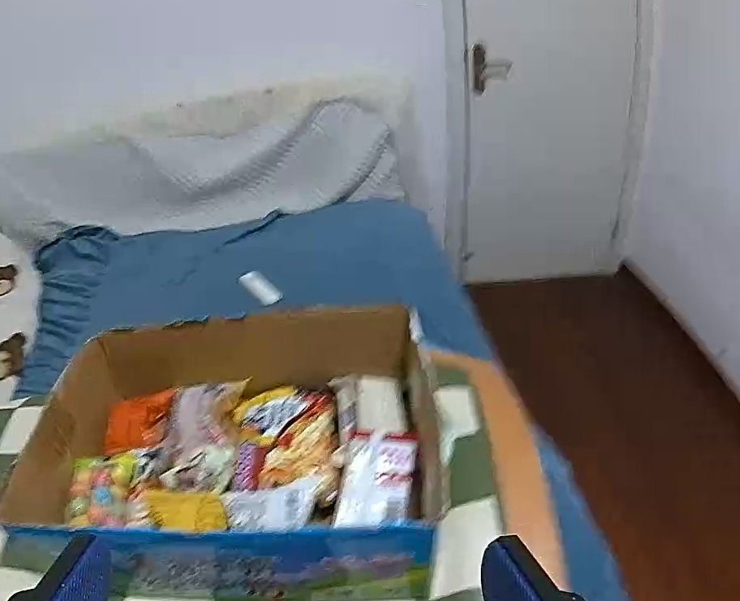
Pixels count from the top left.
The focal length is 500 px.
What's the z-distance of the spot at pixel (x=9, y=21) from the camera? I need it in cm. Number only.
116
Estimate the real-world distance between the spot at pixel (x=351, y=274) and the spot at pixel (x=199, y=83). I need it in cm. Number only.
81
In this image, is the spot at pixel (x=497, y=138) over 400cm away from the camera? Return a boolean.
False
Find the distance between the spot at pixel (x=497, y=138) and the spot at pixel (x=295, y=304). I need it in cm. Number only.
106
Estimate how far from the lens the spot at pixel (x=295, y=304) is. I need it in cm. Number only.
127
How far does the camera sit from the spot at pixel (x=691, y=225)? I need it in cm. Number only.
171
